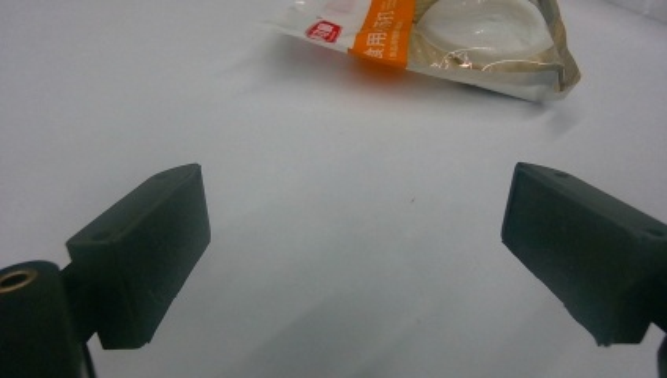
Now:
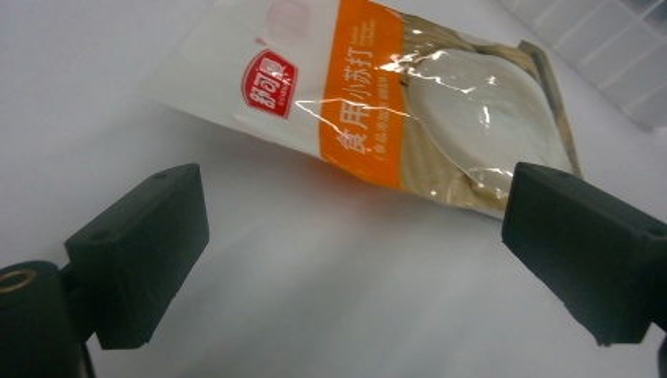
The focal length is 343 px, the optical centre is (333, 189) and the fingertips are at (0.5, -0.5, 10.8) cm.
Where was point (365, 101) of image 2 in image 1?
[384, 32]
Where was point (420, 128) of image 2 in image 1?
[421, 37]
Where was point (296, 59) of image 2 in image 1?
[341, 22]
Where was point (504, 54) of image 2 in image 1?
out of view
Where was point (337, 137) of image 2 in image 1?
[363, 51]
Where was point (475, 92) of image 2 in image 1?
[468, 13]
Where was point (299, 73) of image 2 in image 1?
[343, 28]
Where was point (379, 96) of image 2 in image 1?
[394, 29]
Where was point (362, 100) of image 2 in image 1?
[382, 31]
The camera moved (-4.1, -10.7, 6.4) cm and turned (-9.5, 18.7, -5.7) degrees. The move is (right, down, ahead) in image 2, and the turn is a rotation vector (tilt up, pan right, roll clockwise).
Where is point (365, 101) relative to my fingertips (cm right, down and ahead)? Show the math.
Match in image 1: (384, 32)
Lens distortion: small
Without the rotation = (384, 32) rotated by (9.5, -18.7, 5.7) degrees = (290, -42)
Parallax in y = -42 - 101 = -143 px
Pixels from centre = -42 - 189 = -231 px
Depth = (focal length · move down - pixels from centre · move ahead) / parallax = (343 · (-10.7) - (-231) · 6.4) / (-143) = (-3670.1 - (-1478.4)) / (-143) = -2191.7 / (-143) = 15.3 cm
Right of the camera = (x - centre x) · depth / focal length = (365 - 333) · 15.3 / 343 = 1.4 cm
Down from the camera = (y - centre y) · depth / focal length = (101 - 189) · 15.3 / 343 = -3.9 cm
From the fingertips = (right, down, depth) - fingertips = (1.4, -3.9, 15.3) - (0.5, -0.5, 10.8) = (0.9, -3.4, 4.5) cm
Between the fingers? no
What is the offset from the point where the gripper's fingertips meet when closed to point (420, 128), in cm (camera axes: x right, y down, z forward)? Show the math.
Match in image 1: (421, 37)
Lens distortion: small
Without the rotation = (421, 37) rotated by (9.5, -18.7, 5.7) degrees = (328, -25)
Parallax in y = -25 - 128 = -153 px
Pixels from centre = -25 - 189 = -214 px
Depth = (focal length · move down - pixels from centre · move ahead) / parallax = (343 · (-10.7) - (-214) · 6.4) / (-153) = (-3670.1 - (-1369.6)) / (-153) = -2300.5 / (-153) = 15.0 cm
Right of the camera = (x - centre x) · depth / focal length = (420 - 333) · 15.0 / 343 = 3.8 cm
Down from the camera = (y - centre y) · depth / focal length = (128 - 189) · 15.0 / 343 = -2.7 cm
From the fingertips = (right, down, depth) - fingertips = (3.8, -2.7, 15.0) - (0.5, -0.5, 10.8) = (3.3, -2.2, 4.2) cm
Between the fingers? no
